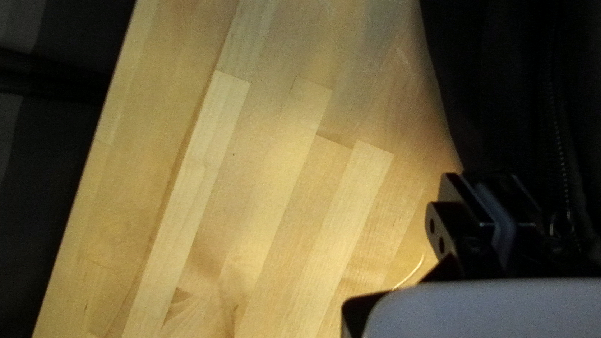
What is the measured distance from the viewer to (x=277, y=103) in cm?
26.7

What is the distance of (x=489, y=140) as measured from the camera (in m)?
0.197

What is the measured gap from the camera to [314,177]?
268mm

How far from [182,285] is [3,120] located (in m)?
0.256

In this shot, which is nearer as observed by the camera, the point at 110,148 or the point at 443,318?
the point at 443,318

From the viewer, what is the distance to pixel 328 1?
255 millimetres

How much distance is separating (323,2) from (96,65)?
0.304m

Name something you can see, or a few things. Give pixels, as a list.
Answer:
- zip (560, 139)

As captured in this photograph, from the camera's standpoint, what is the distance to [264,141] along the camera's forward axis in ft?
0.890

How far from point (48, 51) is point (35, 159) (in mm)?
126

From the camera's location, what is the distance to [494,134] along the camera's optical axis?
195 millimetres

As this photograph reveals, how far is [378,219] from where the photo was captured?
0.263 m

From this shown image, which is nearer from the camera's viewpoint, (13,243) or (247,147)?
(247,147)

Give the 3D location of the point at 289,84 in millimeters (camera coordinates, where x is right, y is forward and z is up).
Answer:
(-8, 265, 59)

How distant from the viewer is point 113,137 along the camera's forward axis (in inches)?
11.38

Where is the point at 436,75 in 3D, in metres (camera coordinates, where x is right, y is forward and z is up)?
(0.084, 0.231, 0.058)

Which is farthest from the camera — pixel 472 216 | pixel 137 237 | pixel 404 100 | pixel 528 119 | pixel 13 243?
pixel 13 243

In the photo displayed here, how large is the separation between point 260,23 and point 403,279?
20.6 centimetres
